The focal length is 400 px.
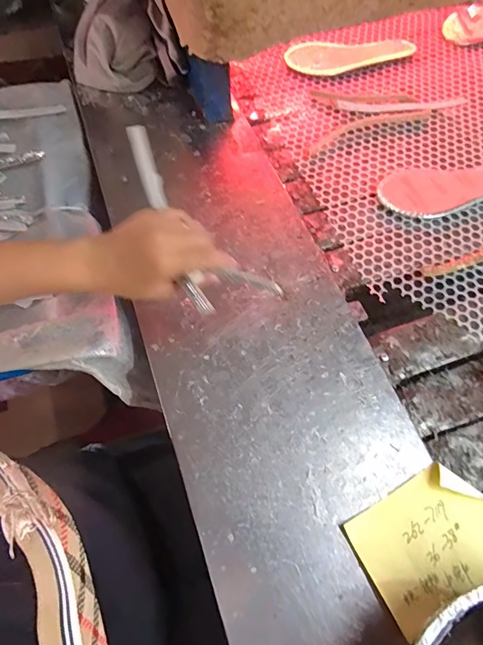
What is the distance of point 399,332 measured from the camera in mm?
483

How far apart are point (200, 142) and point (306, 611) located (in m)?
0.580

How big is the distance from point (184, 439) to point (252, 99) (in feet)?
1.849

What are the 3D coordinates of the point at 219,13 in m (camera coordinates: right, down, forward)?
(-0.025, -0.353, 0.454)

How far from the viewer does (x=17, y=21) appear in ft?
3.197

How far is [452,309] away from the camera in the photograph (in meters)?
0.495

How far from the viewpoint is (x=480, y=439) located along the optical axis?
1.407 feet

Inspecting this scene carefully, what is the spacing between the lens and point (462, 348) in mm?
474

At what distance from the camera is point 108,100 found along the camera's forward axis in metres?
0.627

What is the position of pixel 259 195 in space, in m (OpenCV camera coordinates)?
(0.024, -0.172, 0.538)

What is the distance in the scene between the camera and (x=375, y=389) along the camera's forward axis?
16.70 inches

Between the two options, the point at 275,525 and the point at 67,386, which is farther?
the point at 67,386

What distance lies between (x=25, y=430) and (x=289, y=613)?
622 millimetres

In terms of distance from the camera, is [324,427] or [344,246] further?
[344,246]

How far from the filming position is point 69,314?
448 mm

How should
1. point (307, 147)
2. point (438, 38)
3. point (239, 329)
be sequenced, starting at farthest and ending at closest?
point (438, 38) → point (307, 147) → point (239, 329)

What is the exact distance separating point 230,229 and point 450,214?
1.021 ft

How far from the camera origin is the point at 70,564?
24.6 cm

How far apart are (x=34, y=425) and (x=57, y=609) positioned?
61.2cm

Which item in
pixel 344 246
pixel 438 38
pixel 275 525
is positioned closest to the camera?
pixel 275 525

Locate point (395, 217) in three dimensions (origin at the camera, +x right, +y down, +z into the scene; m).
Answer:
(0.217, -0.147, 0.559)

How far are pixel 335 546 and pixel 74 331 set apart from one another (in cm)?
33.9

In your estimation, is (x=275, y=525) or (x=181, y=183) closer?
(x=275, y=525)
